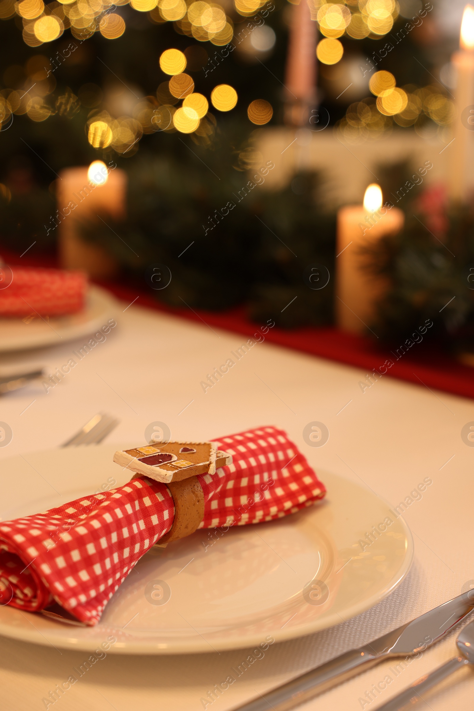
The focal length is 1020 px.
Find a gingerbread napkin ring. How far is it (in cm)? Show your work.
Pixel: (172, 460)
Edge pixels: (115, 461), (232, 458)
Apparent size = √((232 - 115)² + (461 - 458)²) = 117 px
Real size ≈ 6.3 cm
Depth = focal length · real size / apparent size = 1020 · 6.3 / 117 = 54.9 cm
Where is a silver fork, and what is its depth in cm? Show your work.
Pixel: (93, 431)
Edge pixels: (61, 446), (114, 418)
Apparent size = √((114 - 61)² + (446 - 418)²) = 60 px
Real size ≈ 4.1 cm
Depth = focal length · real size / apparent size = 1020 · 4.1 / 60 = 69.7 cm
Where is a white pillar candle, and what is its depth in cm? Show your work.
Pixel: (353, 259)
Edge pixels: (349, 331), (374, 183)
Apparent size = √((374 - 349)² + (331 - 183)²) = 150 px
Real size ≈ 13.1 cm
Depth = focal length · real size / apparent size = 1020 · 13.1 / 150 = 89.1 cm
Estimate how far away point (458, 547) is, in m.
0.590
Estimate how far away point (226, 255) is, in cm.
98.1
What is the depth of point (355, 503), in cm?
58.1
